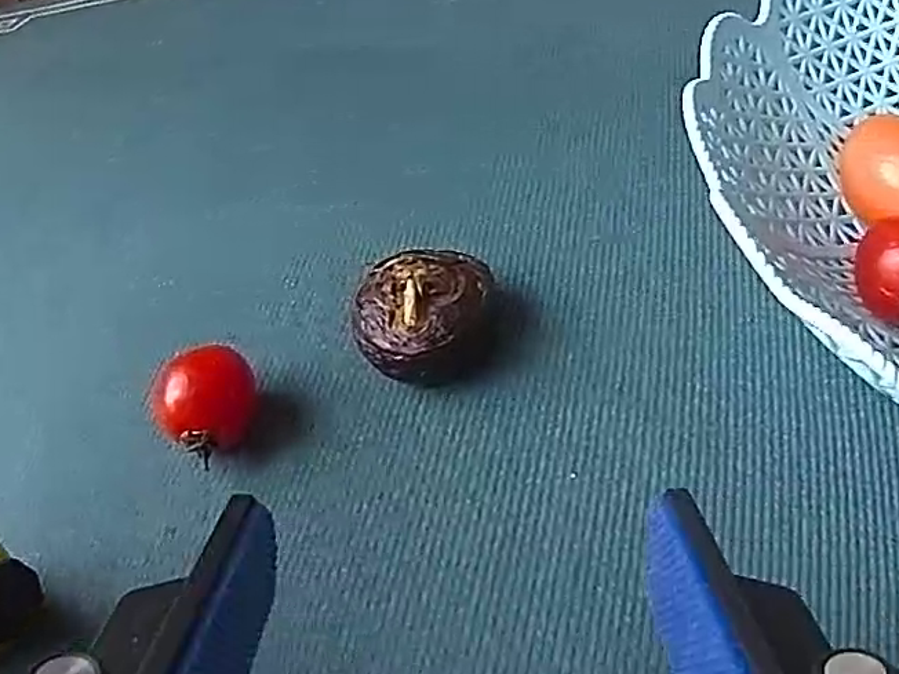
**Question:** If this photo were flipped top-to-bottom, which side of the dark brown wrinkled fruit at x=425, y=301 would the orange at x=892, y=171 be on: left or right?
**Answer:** right

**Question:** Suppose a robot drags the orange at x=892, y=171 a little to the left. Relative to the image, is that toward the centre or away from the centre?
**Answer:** toward the centre

